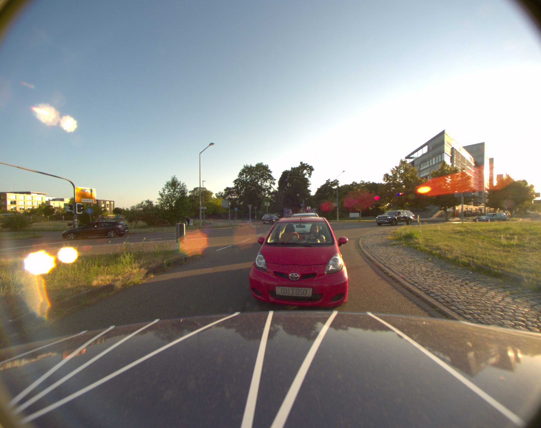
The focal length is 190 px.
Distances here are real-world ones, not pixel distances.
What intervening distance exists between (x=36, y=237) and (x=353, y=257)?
26957mm

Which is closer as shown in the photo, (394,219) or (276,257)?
(276,257)

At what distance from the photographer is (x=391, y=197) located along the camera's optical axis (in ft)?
131

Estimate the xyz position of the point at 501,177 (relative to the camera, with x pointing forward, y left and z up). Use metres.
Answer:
(58.01, -70.25, 11.69)

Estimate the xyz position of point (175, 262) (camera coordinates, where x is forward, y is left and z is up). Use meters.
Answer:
(6.25, 3.16, -1.52)

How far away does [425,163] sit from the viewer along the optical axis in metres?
78.2

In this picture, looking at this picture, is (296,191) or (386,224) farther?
(296,191)

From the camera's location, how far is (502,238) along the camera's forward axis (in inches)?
337

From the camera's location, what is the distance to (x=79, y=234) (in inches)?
597

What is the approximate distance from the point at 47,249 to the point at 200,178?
1496 centimetres

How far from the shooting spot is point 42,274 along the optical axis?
4.70m

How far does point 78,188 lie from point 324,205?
166ft

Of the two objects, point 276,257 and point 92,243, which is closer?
point 276,257

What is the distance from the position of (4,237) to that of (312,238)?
2767cm

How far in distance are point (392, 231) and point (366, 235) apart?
9.17ft

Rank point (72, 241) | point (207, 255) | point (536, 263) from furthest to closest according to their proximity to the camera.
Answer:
1. point (72, 241)
2. point (207, 255)
3. point (536, 263)

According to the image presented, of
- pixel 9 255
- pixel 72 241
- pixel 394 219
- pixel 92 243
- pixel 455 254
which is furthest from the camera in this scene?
pixel 394 219

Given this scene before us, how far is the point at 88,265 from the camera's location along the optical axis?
5.70m

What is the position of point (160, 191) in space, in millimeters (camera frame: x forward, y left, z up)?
(28763, 16862, 3705)

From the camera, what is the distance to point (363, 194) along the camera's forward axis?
3968 cm

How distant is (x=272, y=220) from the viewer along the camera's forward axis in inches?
1233

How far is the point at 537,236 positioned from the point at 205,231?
22.7m

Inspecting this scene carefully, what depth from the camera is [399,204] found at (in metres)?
39.4
